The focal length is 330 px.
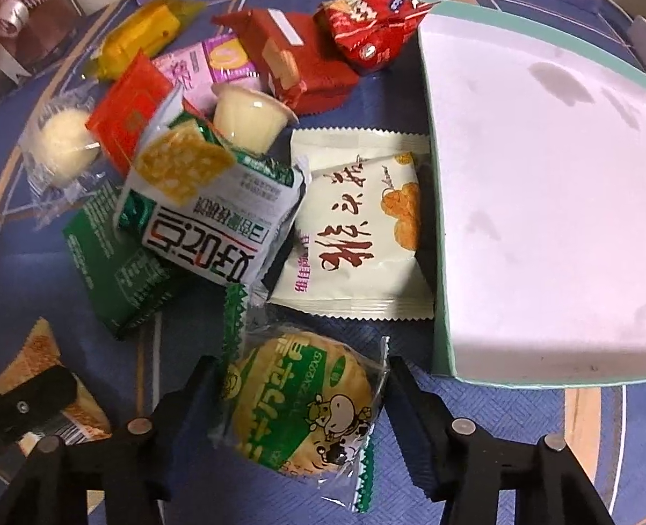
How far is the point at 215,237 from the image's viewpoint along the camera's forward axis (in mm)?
109

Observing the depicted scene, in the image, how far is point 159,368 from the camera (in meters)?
0.129

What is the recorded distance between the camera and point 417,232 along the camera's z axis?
0.383ft

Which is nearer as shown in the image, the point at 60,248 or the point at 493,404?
the point at 493,404

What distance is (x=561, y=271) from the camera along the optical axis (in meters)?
0.119

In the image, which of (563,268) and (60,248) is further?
(60,248)

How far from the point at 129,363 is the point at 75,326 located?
0.154ft

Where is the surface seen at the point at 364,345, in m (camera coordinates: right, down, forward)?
(0.016, 0.032, 0.123)

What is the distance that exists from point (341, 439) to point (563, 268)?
118 mm

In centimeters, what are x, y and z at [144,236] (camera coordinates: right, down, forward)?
(-6.2, -1.0, 10.3)

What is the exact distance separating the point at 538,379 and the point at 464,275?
0.054 m

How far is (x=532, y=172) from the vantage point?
13.6 centimetres

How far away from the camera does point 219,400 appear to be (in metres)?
0.097

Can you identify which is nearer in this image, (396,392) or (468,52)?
(396,392)

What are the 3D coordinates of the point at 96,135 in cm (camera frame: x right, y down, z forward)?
(-12.7, -7.5, 14.6)

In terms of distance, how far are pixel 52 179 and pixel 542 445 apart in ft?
0.844

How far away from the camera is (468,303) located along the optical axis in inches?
4.75

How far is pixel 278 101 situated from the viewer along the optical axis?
13.4 centimetres

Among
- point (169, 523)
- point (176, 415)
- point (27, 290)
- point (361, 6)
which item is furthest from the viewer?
point (27, 290)

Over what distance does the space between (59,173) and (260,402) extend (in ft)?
0.594

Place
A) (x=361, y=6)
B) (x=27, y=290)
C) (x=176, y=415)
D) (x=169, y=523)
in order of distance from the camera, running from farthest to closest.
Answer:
(x=27, y=290)
(x=361, y=6)
(x=169, y=523)
(x=176, y=415)

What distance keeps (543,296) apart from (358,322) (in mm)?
81

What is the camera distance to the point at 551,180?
0.133m
